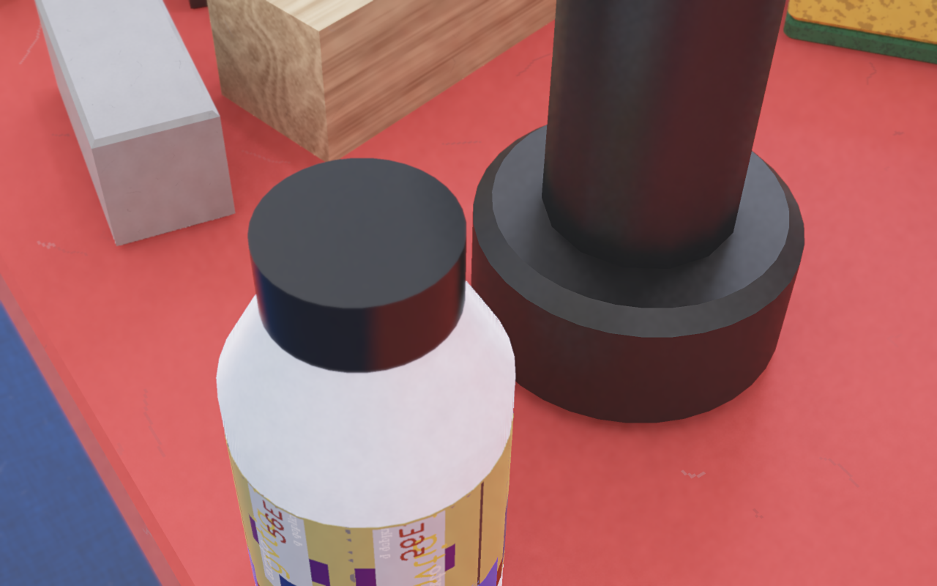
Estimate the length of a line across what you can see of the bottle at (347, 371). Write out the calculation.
Physical span ≈ 4.5 cm
Edge pixels: (217, 371), (514, 371)
Span in the image = 514 − 217 = 297 px
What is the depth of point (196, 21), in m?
0.372
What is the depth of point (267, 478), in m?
0.185
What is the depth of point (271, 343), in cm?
17.8
